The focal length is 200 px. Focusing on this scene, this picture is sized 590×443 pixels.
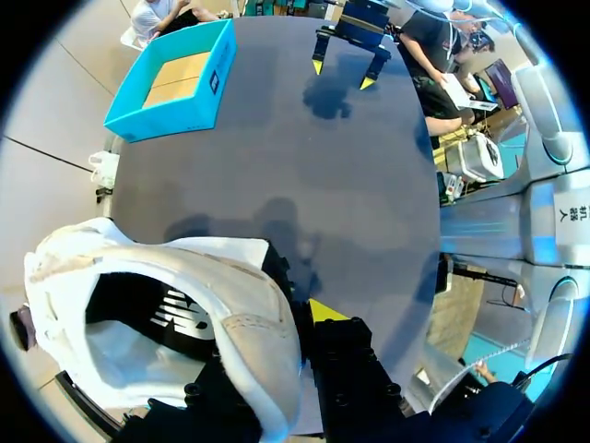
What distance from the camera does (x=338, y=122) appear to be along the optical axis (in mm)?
448

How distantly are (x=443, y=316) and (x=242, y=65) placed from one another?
2208 millimetres

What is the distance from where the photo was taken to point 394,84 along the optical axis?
1.549ft

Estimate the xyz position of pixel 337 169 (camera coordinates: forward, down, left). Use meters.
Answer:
(0.443, -0.134, -0.106)

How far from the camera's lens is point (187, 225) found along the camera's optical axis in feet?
1.346

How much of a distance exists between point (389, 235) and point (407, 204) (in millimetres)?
105

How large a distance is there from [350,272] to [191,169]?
45.7 cm

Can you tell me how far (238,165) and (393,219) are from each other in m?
0.400

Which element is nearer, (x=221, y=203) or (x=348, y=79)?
(x=221, y=203)

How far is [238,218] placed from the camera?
0.421 m

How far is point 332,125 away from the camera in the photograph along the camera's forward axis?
0.447m

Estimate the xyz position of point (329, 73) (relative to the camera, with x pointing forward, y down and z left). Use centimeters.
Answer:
(45.5, -46.6, -11.0)

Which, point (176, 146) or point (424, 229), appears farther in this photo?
point (424, 229)

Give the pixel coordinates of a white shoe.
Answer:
[234,277]

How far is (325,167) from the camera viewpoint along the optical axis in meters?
0.440

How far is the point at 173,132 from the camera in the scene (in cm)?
40.7

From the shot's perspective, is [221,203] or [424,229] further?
[424,229]

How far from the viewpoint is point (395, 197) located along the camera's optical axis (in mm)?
451
